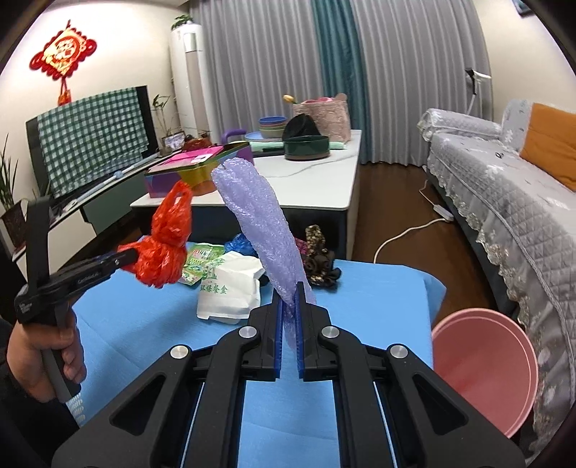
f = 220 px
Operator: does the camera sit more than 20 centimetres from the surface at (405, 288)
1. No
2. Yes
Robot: 2.
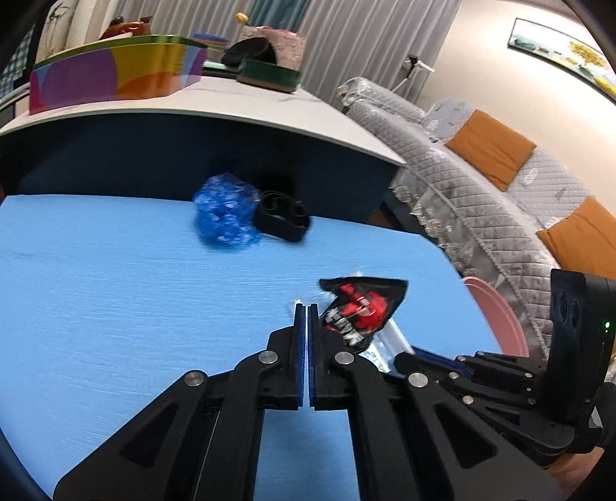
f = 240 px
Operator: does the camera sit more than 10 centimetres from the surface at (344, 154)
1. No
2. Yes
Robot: 2.
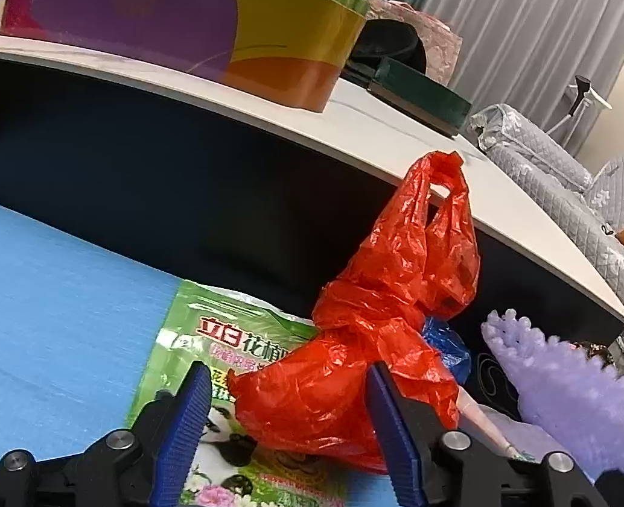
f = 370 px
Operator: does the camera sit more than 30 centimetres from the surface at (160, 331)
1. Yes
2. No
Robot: 2.
